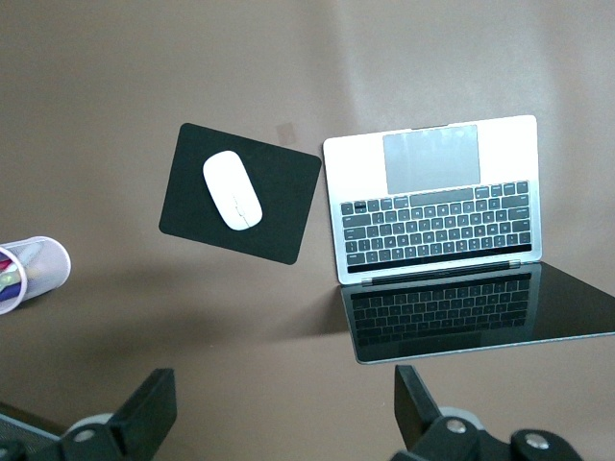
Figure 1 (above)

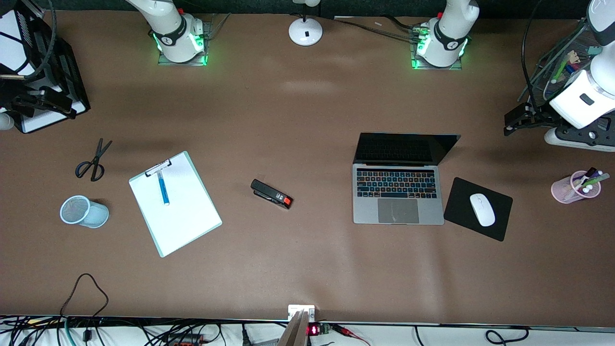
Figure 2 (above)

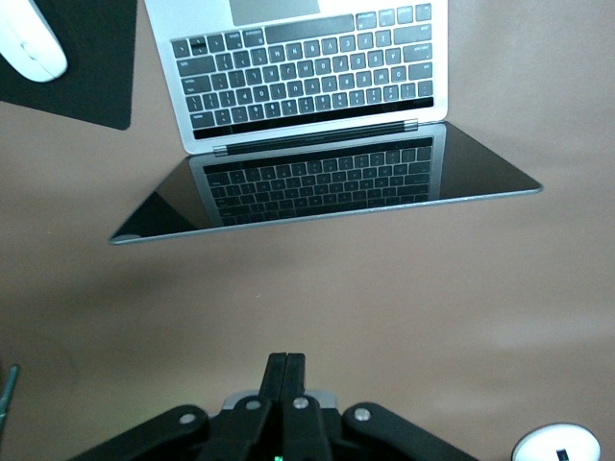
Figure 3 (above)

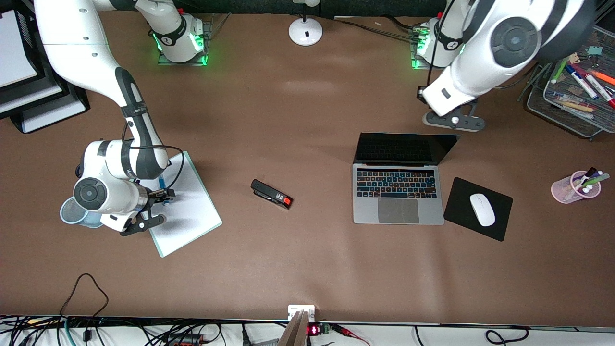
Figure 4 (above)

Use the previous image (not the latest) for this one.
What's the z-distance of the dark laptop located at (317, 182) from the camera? 31.4 cm
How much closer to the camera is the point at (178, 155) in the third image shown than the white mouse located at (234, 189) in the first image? 7.5 cm
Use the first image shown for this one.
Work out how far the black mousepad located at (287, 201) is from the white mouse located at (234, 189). 7.7 cm
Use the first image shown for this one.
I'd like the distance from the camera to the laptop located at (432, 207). 53.4 cm
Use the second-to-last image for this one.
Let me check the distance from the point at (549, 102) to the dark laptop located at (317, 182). 30.2 cm
